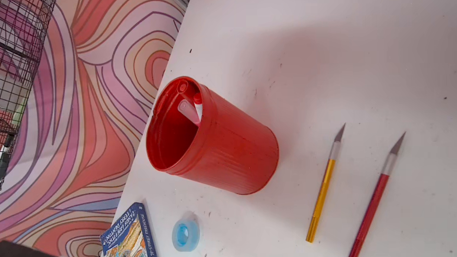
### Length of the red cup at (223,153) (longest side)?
Estimated 176 millimeters.

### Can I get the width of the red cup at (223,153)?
Roughly 93 millimeters.

